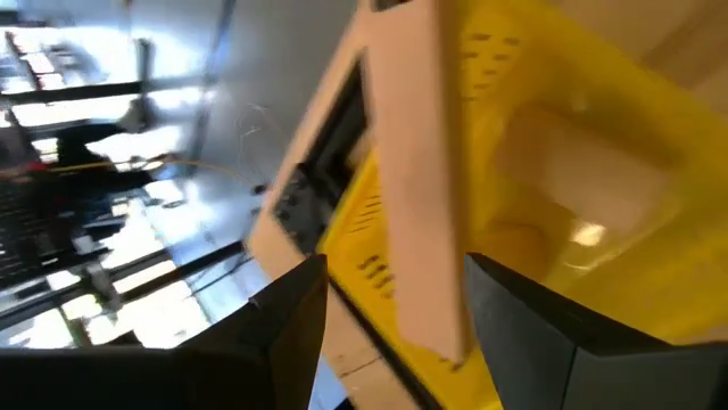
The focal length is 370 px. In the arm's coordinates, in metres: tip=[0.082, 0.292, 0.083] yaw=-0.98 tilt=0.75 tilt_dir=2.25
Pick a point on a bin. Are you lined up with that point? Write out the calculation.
Bin: pixel (592, 171)
Spot straight below the gripper: (454, 236)
Gap right in the picture ≈ 0.029 m
Gap up in the picture ≈ 0.019 m
Picture right, in the arm's axes = (cos(yaw), sin(yaw)) = (cos(-0.98), sin(-0.98)) = (0.557, -0.830)
Picture up, in the arm's axes = (-sin(yaw), cos(yaw)) = (0.830, 0.557)
Move = gap right * picture right + gap up * picture up = 0.029 * (0.557, -0.830) + 0.019 * (0.830, 0.557) = (0.032, -0.013) m
Target = tip + move = (0.082, 0.292) + (0.032, -0.013) = (0.114, 0.279) m
Distance to move = sqrt(0.032^2 + (-0.013)^2) = 0.035 m
Lined up (within 0.02 m)? 0.035 >= 0.02, so no
